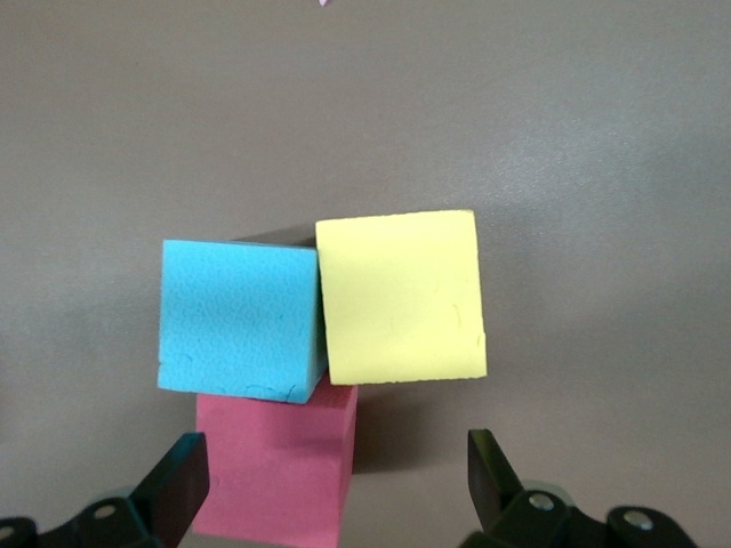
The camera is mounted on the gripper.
tool-frame planar TCP move to the blue cube at 238,317: Left 3.7 cm and up 4.4 cm
forward end effector travel left to the blue cube at 238,317: 0.5 cm
